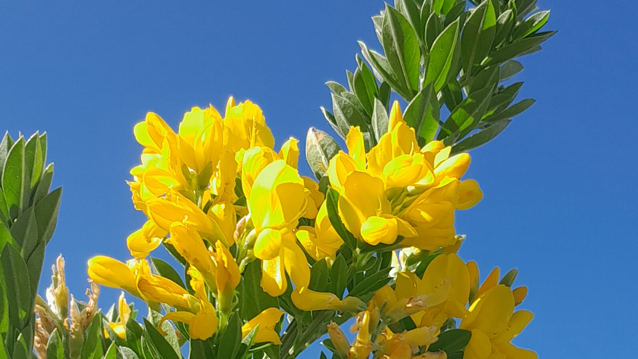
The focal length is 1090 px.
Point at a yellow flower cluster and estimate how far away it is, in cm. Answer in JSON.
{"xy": [271, 212], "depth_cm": 16.6}
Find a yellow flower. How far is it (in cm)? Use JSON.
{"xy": [487, 352], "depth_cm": 18.2}
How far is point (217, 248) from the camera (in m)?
0.176
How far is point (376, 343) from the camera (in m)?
0.171
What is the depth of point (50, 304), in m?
0.176
